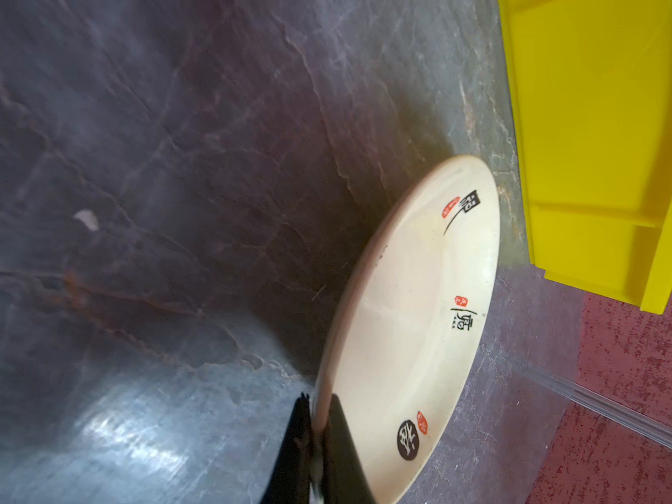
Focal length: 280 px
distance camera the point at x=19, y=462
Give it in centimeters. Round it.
7

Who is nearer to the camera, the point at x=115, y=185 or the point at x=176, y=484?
point at x=115, y=185

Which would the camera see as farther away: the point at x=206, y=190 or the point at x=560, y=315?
point at x=560, y=315

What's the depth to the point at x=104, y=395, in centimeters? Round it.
8

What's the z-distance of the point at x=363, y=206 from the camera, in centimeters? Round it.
14

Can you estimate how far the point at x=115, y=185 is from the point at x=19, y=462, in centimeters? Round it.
7

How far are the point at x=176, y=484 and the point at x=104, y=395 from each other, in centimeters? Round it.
5

